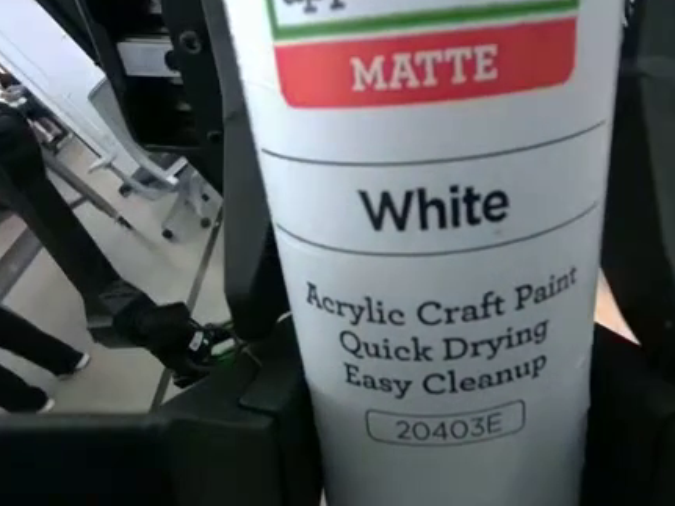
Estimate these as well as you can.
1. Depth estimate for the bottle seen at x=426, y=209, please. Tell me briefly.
That's 5.3 cm.
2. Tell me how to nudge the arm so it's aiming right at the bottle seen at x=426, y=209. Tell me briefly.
The move is 0.6 cm to the left and 3.9 cm up.
